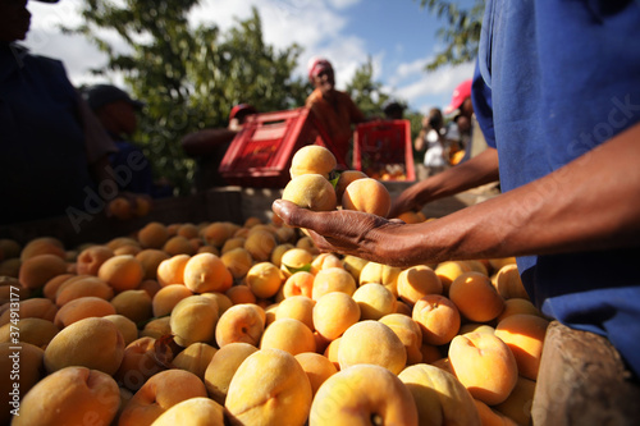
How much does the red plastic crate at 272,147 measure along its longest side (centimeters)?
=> The physical length of the red plastic crate at 272,147 comes to roughly 45.0cm.
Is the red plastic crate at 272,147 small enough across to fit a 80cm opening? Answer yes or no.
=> Yes.
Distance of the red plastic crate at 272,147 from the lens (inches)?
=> The red plastic crate at 272,147 appears at a camera distance of 64.6in.
